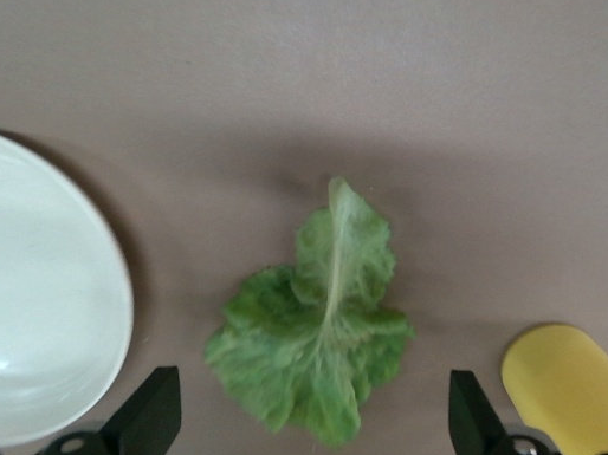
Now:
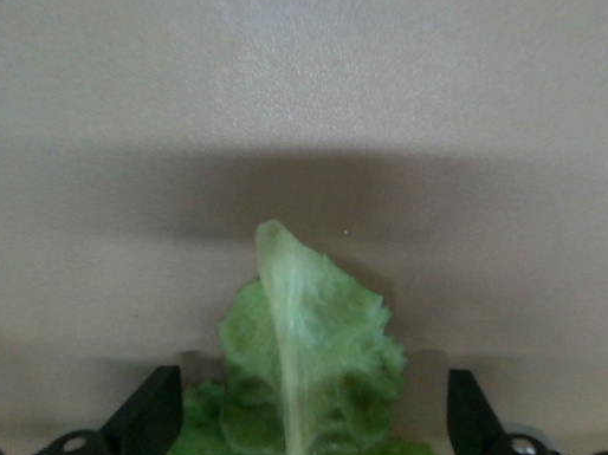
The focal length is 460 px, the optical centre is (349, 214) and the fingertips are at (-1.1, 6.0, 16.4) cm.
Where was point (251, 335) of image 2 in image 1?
[314, 238]
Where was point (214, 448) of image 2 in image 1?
[283, 301]
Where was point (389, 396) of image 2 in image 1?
[385, 280]
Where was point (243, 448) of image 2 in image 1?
[303, 298]
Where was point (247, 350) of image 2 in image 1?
[311, 246]
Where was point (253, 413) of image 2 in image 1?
[309, 281]
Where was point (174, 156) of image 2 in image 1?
[283, 136]
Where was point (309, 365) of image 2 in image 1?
[347, 254]
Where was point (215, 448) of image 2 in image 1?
[283, 302]
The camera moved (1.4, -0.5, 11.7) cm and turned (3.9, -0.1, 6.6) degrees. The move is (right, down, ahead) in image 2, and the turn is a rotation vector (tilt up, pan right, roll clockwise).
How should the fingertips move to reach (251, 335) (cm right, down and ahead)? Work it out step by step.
Same point in image 1: (314, 238)
Lens distortion: small
With the camera's turn undone = (314, 238) rotated by (-3.9, 0.1, -6.6) degrees = (319, 273)
Shift in x = 319 − 251 = 68 px
Pixels from centre = 319 − 349 = -30 px
Depth = (focal length × move right − pixels from centre × move ahead) / shift = (460 × 1.4 − (-30) × 11.7) / 68 = (644 − (-351)) / 68 = 995 / 68 = 14.6 cm
Right of the camera = (x − centre x) × depth / focal length = (251 − 349) × 14.6 / 460 = -3.1 cm
Down from the camera = (y − centre y) × depth / focal length = (335 − 214) × 14.6 / 460 = 3.8 cm
Offset = (right, down, depth) − fingertips = (-3.1, 3.8, 14.6) − (-1.1, 6.0, 16.4) = (-2.0, -2.2, -1.8) cm
Between the fingers? no
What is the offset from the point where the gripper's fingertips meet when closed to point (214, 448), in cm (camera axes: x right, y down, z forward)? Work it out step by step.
Same point in image 1: (283, 301)
Lens distortion: small
With the camera's turn undone = (283, 301) rotated by (-3.9, 0.1, -6.6) degrees = (295, 341)
Shift in y = 341 − 448 = -107 px
Pixels from centre = 341 − 214 = 127 px
Depth = (focal length × move down − pixels from centre × move ahead) / shift = (460 × (-0.5) − 127 × 11.7) / (-107) = (-230 − 1485.9) / (-107) = -1715.9 / (-107) = 16.0 cm
Right of the camera = (x − centre x) × depth / focal length = (214 − 349) × 16.0 / 460 = -4.7 cm
Down from the camera = (y − centre y) × depth / focal length = (448 − 214) × 16.0 / 460 = 8.1 cm
Offset = (right, down, depth) − fingertips = (-4.7, 8.1, 16.0) − (-1.1, 6.0, 16.4) = (-3.6, 2.1, -0.4) cm
Between the fingers? no
